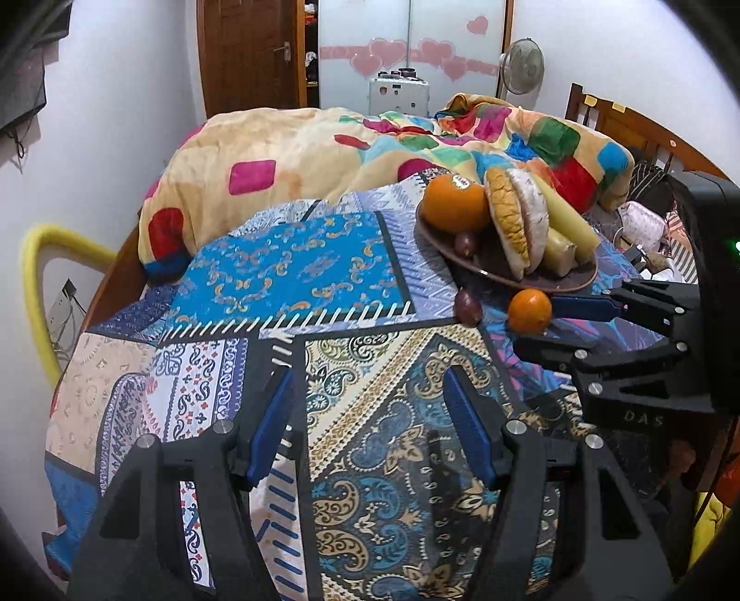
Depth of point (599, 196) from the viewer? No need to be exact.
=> around 50 cm
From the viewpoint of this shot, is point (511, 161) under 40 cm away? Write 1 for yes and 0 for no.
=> 0
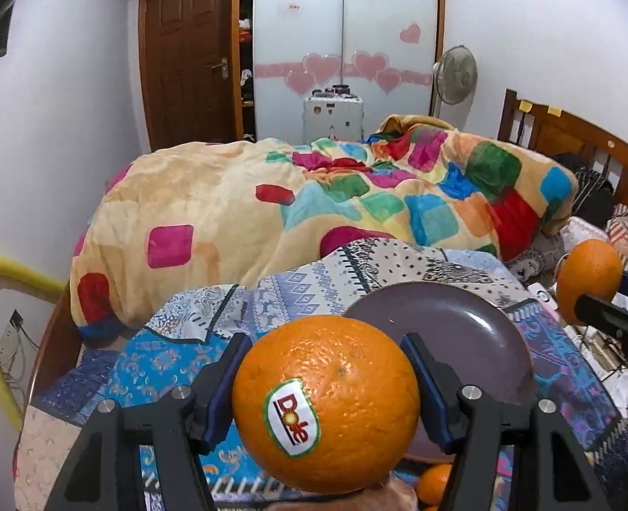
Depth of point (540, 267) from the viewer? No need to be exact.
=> around 55 cm
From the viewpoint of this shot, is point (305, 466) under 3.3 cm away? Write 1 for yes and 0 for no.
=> 0
